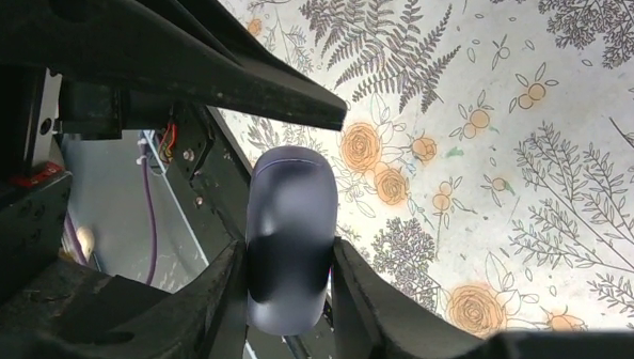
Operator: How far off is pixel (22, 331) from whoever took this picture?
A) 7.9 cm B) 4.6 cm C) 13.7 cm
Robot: C) 13.7 cm
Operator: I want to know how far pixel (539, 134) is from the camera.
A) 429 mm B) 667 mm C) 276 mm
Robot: C) 276 mm
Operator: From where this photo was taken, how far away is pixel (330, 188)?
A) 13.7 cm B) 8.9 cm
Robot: A) 13.7 cm
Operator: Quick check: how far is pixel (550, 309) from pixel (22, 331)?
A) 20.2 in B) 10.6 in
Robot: B) 10.6 in
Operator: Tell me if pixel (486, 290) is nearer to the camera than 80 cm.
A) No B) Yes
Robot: B) Yes
